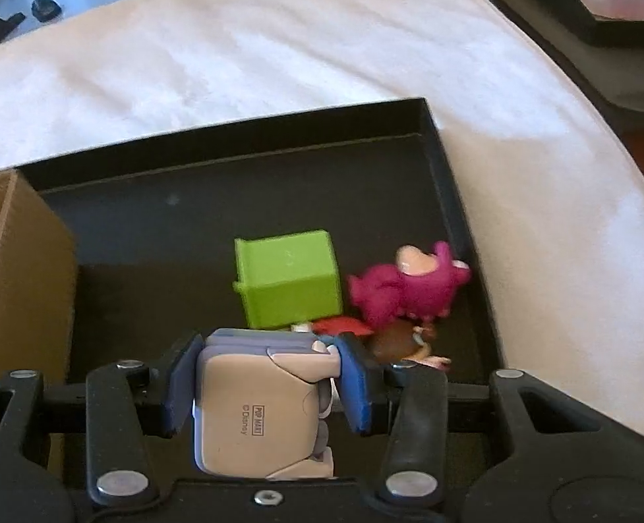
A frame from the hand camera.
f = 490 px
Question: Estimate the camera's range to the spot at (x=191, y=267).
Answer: Roughly 29.8 cm.

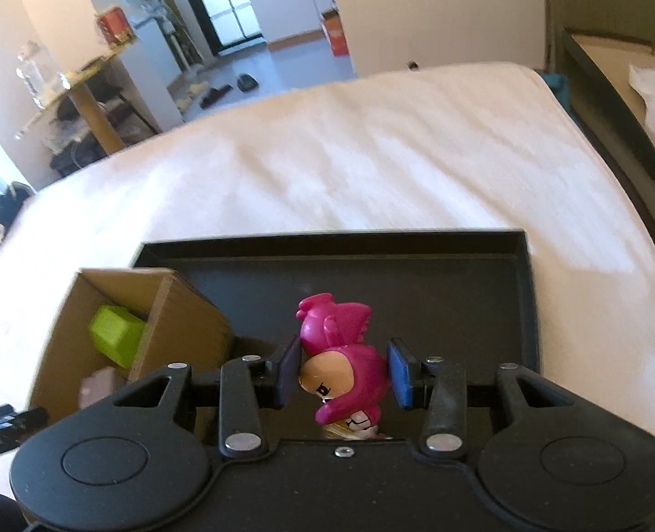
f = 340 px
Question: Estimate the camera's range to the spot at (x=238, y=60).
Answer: Roughly 238.9 cm.

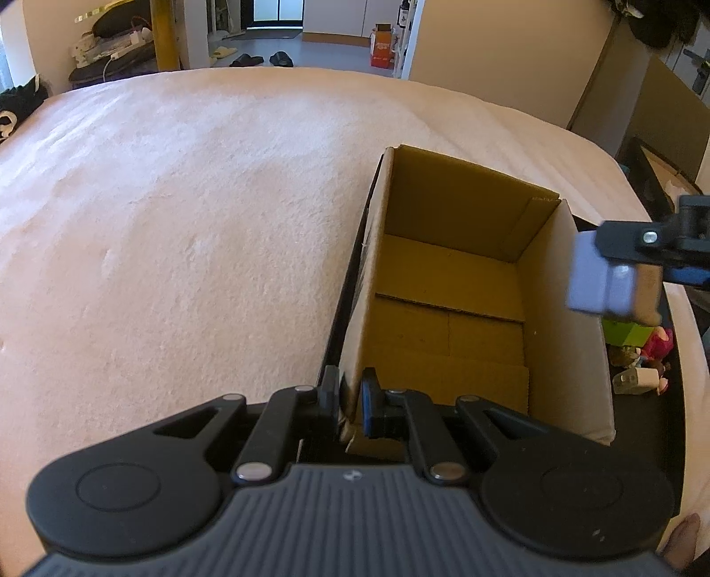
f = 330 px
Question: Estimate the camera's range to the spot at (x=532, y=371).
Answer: Roughly 21.7 cm.

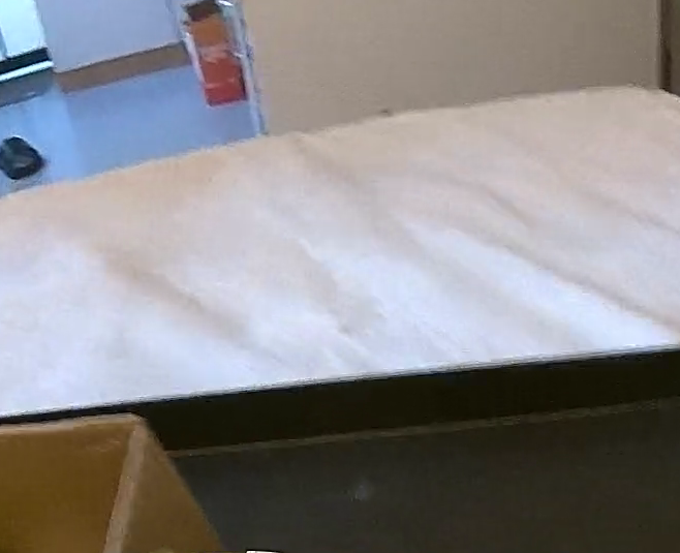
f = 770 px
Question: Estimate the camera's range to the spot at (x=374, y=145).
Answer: Roughly 63.3 cm.

